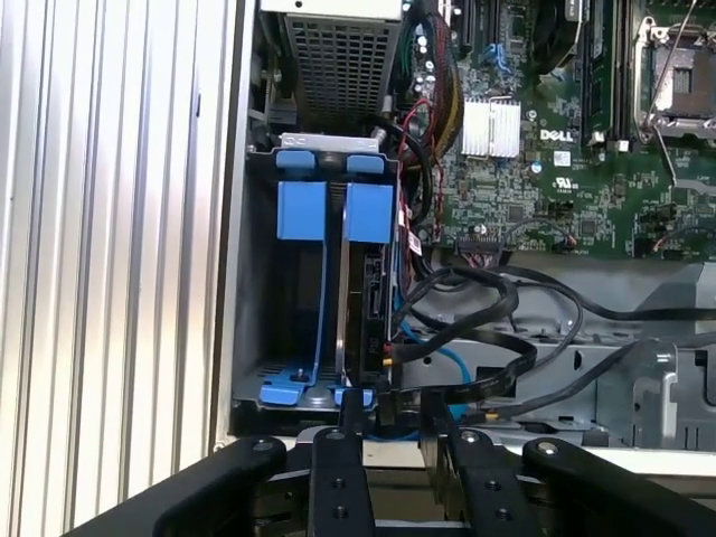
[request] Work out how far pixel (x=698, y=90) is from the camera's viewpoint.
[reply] About 347 mm
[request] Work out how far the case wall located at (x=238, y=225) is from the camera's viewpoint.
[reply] About 185 mm
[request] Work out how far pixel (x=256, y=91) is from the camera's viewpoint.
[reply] About 209 mm
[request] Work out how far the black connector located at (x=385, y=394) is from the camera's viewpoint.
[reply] About 175 mm
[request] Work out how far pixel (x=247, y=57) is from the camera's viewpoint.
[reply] About 186 mm
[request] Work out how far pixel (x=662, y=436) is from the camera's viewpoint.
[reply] About 198 mm
